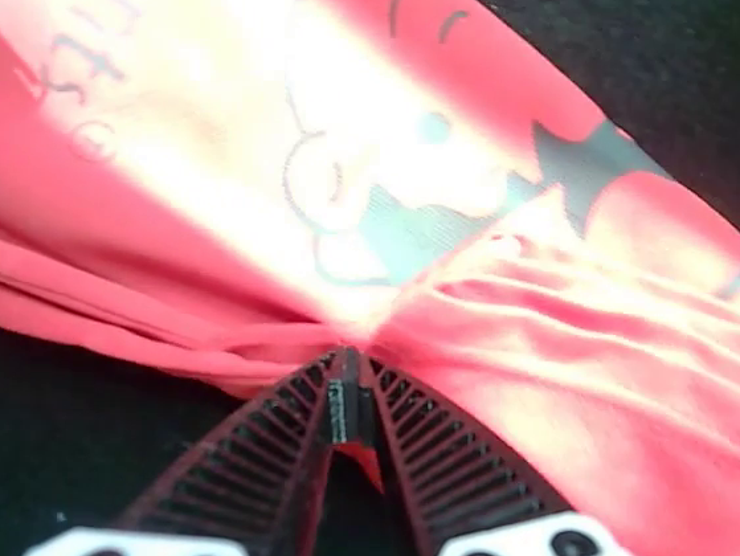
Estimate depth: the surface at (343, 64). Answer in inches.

6.7

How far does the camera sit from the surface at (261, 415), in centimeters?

10.8

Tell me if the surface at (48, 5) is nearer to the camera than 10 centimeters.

No

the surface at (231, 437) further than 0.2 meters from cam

No

